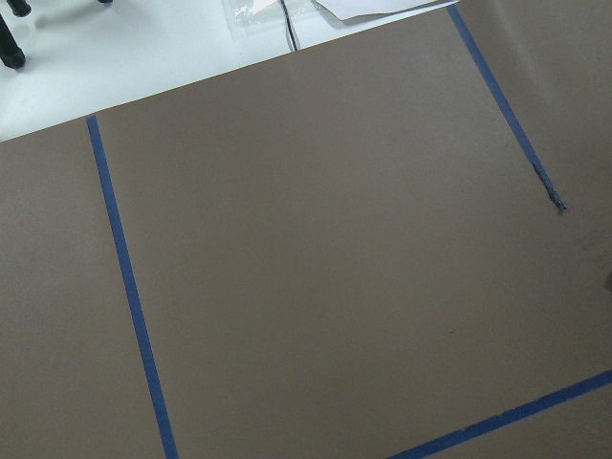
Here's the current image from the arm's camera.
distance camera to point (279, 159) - 44.0cm
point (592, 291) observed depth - 40.0cm
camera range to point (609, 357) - 38.4cm
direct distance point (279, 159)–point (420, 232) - 15.4cm
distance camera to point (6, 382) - 38.5cm
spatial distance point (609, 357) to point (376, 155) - 27.4cm
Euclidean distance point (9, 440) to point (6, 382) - 4.8cm
